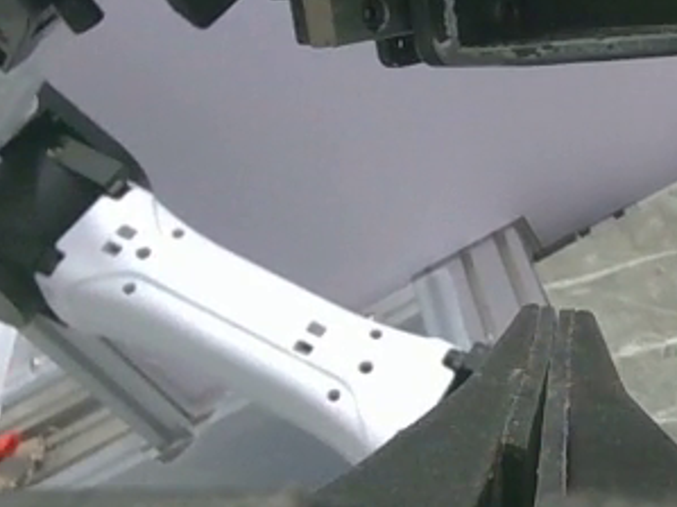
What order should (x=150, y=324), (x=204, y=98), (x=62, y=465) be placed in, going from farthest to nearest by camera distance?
(x=62, y=465)
(x=204, y=98)
(x=150, y=324)

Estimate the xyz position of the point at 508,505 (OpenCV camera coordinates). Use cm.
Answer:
(1.3, 2.0, 7.7)

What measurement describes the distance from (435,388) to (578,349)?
0.325m

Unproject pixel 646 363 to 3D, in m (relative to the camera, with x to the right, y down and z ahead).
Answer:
(0.189, 0.069, 0.590)

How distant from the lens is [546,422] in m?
0.096

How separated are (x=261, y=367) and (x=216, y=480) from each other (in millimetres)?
300

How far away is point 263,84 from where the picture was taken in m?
0.680

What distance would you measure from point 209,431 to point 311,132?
0.238m

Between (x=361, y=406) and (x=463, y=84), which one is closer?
(x=361, y=406)

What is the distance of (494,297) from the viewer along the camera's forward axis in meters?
0.706

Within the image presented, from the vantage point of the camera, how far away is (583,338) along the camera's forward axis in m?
0.125

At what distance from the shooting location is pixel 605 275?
666 millimetres

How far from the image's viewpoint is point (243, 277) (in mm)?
483

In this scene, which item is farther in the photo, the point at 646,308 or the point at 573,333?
the point at 646,308

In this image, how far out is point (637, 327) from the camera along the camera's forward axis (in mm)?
615

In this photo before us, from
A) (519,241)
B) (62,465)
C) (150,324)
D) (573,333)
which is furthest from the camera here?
(62,465)

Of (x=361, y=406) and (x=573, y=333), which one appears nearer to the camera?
(x=573, y=333)

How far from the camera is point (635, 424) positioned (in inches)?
3.66

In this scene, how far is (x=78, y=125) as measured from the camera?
20.23 inches

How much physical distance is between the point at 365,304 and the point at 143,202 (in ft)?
1.031

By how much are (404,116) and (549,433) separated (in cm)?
62.0

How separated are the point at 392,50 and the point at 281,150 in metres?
0.533

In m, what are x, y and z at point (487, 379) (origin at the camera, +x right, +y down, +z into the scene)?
(0.017, 0.014, 0.111)
